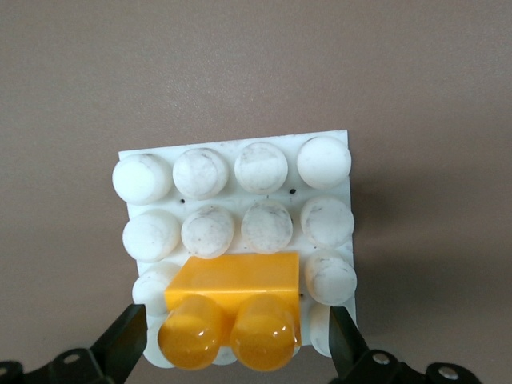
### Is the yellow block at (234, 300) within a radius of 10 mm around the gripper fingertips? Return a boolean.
false

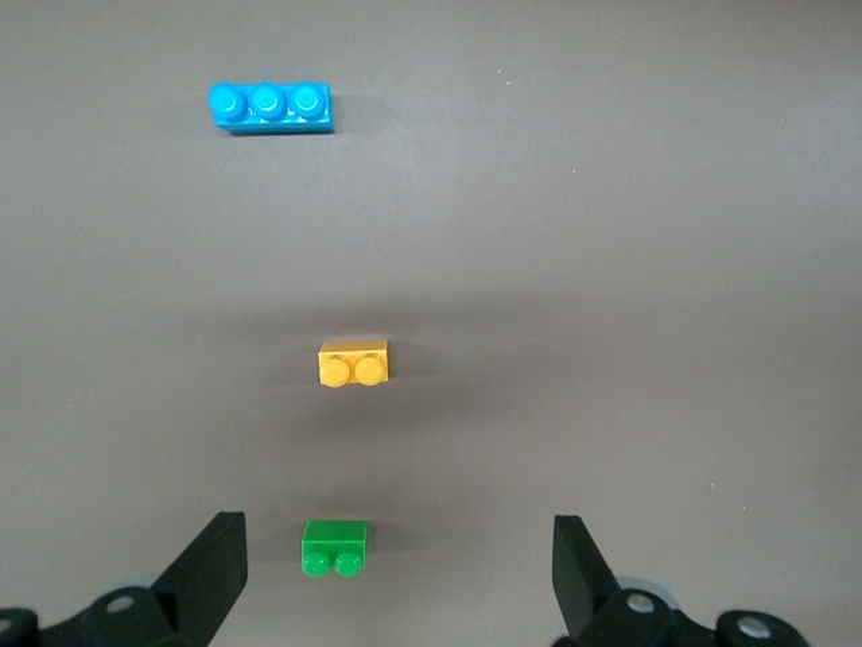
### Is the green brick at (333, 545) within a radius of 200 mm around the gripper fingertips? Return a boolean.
false

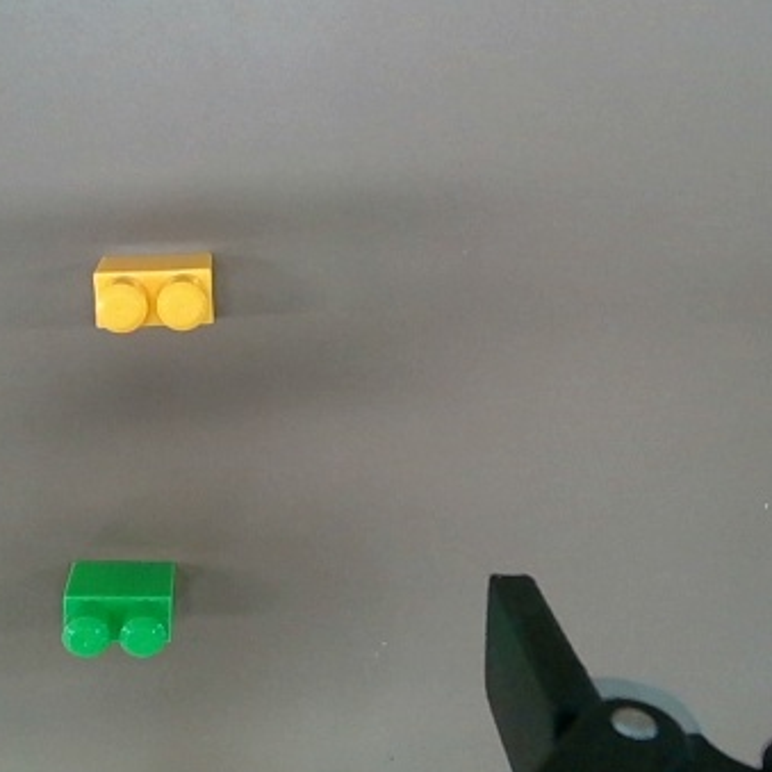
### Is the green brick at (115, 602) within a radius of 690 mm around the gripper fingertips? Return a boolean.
true

